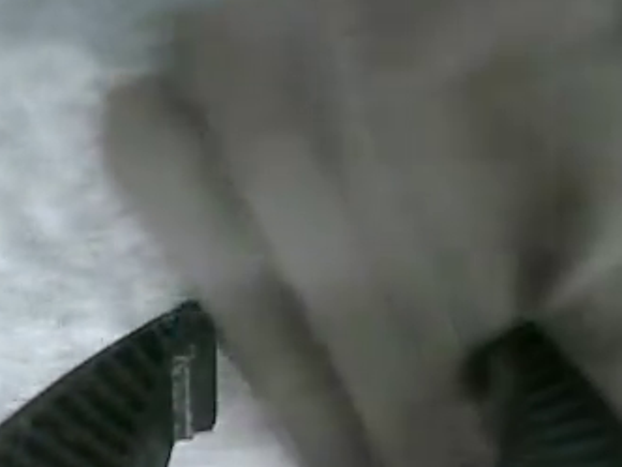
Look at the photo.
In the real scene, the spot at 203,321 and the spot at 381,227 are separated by 0.030m, point to point.
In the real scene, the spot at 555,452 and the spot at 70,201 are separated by 0.065m, point to point.
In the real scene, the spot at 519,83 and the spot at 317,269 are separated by 0.034m, point to point.
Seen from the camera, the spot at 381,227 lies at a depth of 0.107m.
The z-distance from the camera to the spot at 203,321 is 0.119m.
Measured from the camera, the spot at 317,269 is 0.109m away.
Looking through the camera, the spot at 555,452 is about 0.097m away.
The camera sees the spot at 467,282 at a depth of 0.112m.
